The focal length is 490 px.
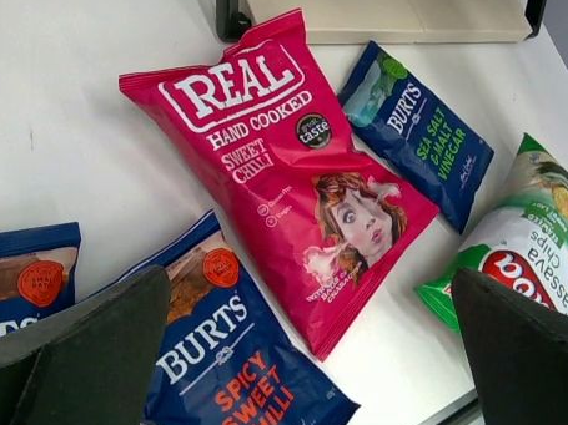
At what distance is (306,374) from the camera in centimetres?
37.1

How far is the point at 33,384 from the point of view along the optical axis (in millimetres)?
80

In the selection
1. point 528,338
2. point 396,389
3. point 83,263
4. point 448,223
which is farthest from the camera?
point 448,223

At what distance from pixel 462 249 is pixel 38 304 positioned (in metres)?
0.354

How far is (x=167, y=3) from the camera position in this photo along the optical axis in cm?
46.4

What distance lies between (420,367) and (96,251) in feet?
0.962

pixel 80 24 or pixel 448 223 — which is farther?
pixel 448 223

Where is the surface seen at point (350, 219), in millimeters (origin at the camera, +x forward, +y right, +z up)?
(399, 55, -6)

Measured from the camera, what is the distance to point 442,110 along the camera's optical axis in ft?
1.755

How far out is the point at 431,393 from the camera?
43.2 centimetres

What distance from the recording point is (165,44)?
446 mm

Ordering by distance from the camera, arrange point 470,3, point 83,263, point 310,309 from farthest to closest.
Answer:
1. point 470,3
2. point 310,309
3. point 83,263

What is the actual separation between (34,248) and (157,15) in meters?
0.248

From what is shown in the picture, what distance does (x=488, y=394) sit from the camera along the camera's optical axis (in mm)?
117

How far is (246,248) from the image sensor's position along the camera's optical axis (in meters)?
0.403

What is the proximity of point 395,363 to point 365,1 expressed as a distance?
1.293ft

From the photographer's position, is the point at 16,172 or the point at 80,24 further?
the point at 80,24

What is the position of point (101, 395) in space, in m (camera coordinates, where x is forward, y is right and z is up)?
(0.104, -0.038, -0.039)

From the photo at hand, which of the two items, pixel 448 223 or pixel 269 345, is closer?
pixel 269 345

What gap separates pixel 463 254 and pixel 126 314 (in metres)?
0.388

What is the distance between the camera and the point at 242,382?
1.096 feet

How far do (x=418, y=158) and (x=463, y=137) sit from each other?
8.8 cm

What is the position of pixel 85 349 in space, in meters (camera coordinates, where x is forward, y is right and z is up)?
(0.097, -0.039, -0.027)
